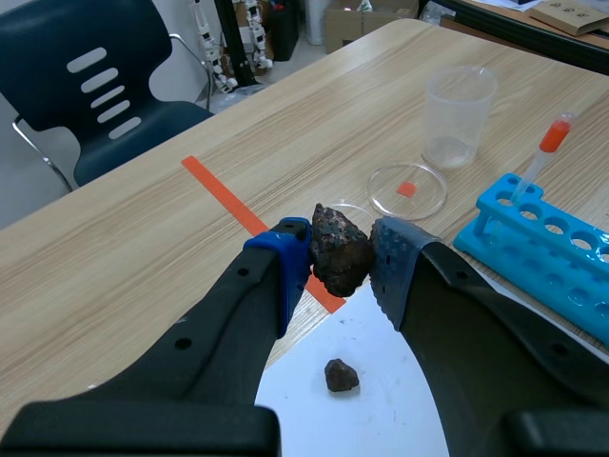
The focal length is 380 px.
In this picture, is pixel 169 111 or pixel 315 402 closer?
pixel 315 402

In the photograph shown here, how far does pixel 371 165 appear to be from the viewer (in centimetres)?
47.9

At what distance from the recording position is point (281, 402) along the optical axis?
30.8 cm

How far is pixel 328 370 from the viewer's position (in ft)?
0.992

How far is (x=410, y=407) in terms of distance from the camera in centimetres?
29.4

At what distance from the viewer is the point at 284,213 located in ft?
1.454

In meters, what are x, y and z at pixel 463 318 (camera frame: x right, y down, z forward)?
(0.038, 0.020, 0.091)

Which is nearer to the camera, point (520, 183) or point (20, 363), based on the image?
point (520, 183)

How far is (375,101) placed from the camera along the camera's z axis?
1.869ft

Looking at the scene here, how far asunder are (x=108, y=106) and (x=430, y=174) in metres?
1.004

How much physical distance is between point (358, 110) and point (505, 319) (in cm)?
52.2

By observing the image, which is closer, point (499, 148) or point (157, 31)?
point (499, 148)

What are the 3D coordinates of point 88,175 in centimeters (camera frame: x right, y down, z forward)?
(-60.7, -16.5, 102.5)

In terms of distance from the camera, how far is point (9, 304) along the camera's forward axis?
1.326ft

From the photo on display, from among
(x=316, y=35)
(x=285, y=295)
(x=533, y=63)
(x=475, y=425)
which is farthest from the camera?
(x=316, y=35)

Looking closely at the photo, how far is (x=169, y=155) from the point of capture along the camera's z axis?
1.776 feet

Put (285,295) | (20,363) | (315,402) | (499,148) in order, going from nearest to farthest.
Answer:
(285,295)
(315,402)
(20,363)
(499,148)

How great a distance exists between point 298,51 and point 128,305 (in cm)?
228.7

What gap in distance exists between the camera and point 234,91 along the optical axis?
1991 mm

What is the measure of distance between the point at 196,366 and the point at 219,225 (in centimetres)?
38.4

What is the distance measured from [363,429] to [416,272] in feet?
0.735

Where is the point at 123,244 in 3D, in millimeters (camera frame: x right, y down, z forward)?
(-219, 10, 442)

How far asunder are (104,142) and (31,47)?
30.3 centimetres
